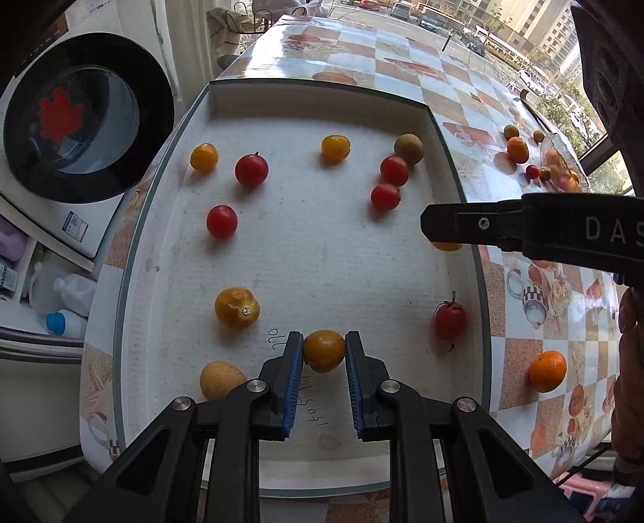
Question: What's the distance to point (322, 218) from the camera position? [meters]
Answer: 0.162 meters.

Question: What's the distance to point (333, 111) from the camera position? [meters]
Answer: 0.195 meters.

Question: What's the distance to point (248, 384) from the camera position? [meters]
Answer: 0.077 meters.

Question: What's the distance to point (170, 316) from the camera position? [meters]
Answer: 0.130 meters.

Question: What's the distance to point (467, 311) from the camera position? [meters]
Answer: 0.142 meters.

